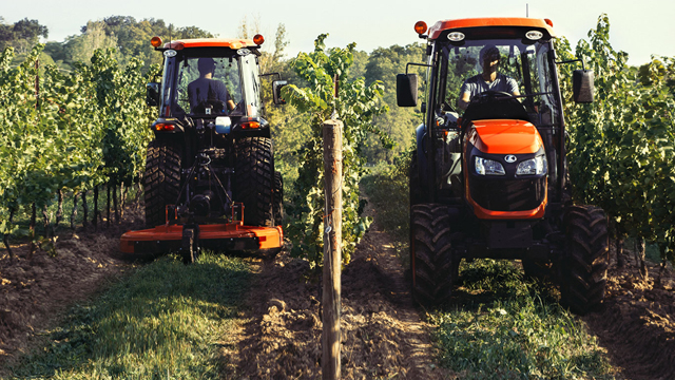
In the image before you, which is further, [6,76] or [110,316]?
[6,76]

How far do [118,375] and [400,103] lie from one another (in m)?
3.29

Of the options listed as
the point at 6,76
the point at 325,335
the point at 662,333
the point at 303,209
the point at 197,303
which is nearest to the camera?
the point at 325,335

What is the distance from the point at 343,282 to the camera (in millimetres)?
6777

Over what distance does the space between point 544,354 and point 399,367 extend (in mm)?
1077

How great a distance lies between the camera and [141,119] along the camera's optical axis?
12.1m

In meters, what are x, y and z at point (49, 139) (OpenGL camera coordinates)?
(-3.79, 0.66, -8.02)

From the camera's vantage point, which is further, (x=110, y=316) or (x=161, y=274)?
(x=161, y=274)

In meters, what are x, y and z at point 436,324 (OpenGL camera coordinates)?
(0.87, -1.19, -5.40)

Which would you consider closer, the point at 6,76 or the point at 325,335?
the point at 325,335

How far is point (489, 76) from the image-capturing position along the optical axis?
19.5ft

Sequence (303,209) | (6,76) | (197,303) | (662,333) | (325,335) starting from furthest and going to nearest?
1. (6,76)
2. (303,209)
3. (197,303)
4. (662,333)
5. (325,335)

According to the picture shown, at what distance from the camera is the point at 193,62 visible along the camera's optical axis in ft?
27.2

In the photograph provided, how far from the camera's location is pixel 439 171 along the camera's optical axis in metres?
6.20

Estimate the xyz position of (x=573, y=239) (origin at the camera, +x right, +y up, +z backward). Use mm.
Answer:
(2073, -431, -5367)

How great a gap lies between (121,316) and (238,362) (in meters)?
1.31

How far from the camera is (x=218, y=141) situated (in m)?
8.23

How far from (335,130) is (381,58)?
54294mm

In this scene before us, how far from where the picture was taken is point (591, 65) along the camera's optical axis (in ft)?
27.2

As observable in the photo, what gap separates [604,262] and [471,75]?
2.13 meters

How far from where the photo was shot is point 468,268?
7164 millimetres

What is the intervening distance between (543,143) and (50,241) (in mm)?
5722

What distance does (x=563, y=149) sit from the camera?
5672 mm
